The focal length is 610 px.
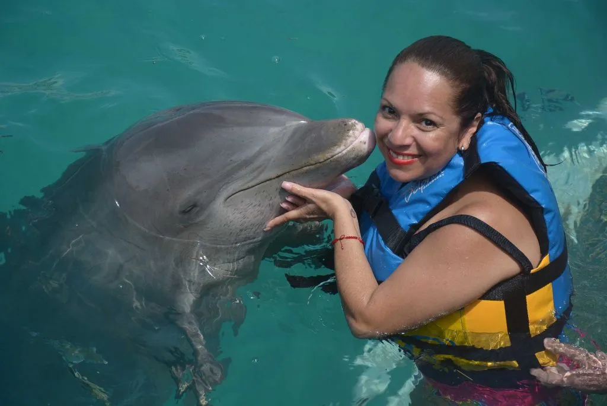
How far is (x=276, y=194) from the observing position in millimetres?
4691

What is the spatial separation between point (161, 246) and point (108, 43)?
4.93m

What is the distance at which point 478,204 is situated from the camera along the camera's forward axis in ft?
12.7

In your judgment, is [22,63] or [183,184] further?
[22,63]

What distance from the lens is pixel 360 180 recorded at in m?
7.70

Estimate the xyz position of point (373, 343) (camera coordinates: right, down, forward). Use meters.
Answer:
(0.68, 1.38, 6.01)

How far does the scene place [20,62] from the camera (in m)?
8.29

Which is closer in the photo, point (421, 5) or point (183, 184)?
point (183, 184)

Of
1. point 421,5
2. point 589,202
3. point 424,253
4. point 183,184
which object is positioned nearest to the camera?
point 424,253

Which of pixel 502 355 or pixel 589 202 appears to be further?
pixel 589 202

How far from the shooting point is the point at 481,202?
154 inches

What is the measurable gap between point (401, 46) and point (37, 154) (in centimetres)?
542

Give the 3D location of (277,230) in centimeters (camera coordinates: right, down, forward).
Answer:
(-22, 23, 507)

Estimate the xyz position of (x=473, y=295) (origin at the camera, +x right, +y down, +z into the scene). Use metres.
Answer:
(1.06, 0.58, 3.80)

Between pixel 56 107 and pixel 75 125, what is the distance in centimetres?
39

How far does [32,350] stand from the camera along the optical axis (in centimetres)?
507

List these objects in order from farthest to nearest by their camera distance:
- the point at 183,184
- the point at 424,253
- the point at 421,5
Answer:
the point at 421,5 > the point at 183,184 > the point at 424,253

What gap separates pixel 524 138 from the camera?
4605 mm

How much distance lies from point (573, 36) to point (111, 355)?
884 centimetres

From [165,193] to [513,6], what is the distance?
8026mm

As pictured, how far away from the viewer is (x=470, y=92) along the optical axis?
3881 mm

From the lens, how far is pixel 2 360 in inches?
199

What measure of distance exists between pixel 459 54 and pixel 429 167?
0.79 m
